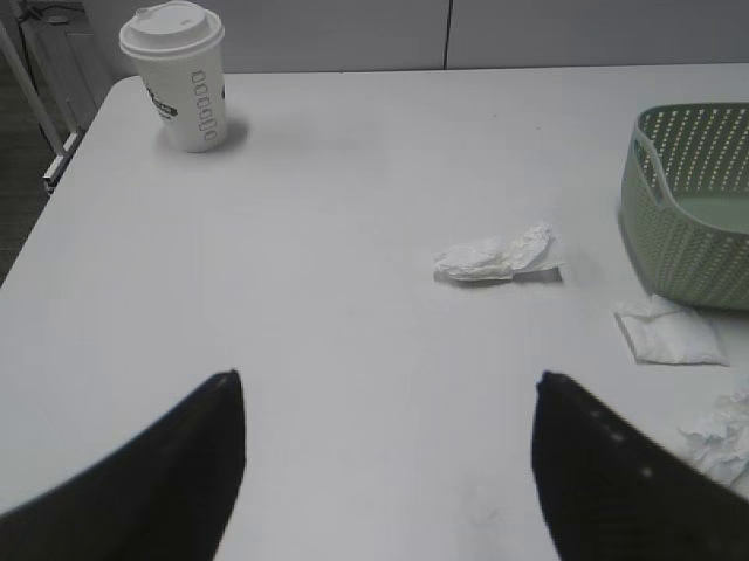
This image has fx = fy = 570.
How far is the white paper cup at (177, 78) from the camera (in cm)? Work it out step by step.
Real span: about 7.5 cm
Edges: (149, 94), (220, 54)
Apparent span = sqrt((220 - 149)^2 + (94 - 54)^2) = 81 px
Depth = focal length * real span / apparent span = 570 * 7.5 / 81 = 52.8 cm
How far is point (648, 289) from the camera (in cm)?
46.0
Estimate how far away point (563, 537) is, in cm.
10.3
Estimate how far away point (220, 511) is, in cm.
10.5
